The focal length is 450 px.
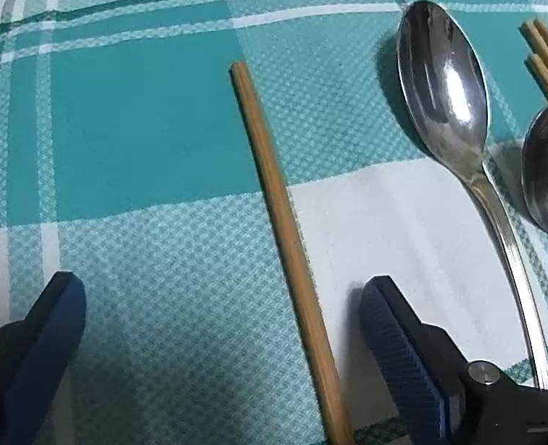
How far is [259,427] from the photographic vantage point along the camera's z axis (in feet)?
0.353

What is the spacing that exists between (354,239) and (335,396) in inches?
1.80

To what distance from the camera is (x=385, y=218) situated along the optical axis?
135 mm

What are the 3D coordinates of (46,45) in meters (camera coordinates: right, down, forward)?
(-0.087, -0.067, 0.147)

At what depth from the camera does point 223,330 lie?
0.117 metres

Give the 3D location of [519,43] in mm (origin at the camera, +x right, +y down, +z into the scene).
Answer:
(121, -80, 180)

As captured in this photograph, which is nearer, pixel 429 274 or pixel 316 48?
pixel 429 274

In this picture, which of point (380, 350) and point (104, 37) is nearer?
point (380, 350)

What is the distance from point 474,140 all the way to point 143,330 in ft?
0.391

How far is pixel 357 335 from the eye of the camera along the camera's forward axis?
121mm

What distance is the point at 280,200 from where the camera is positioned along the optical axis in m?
0.133

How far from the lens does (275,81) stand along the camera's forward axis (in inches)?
6.01

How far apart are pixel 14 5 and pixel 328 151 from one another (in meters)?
0.149

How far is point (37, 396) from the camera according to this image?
0.256 feet

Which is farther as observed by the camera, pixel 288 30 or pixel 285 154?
pixel 288 30

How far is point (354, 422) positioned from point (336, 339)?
24 millimetres

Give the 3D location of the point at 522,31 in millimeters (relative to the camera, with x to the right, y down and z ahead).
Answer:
(127, -89, 183)

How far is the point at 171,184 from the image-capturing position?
131 mm

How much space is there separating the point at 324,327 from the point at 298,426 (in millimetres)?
28

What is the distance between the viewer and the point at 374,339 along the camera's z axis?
0.111 metres

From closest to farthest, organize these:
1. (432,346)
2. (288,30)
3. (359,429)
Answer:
1. (432,346)
2. (359,429)
3. (288,30)

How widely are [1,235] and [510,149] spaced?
180mm

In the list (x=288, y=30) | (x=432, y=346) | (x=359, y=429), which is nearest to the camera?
(x=432, y=346)
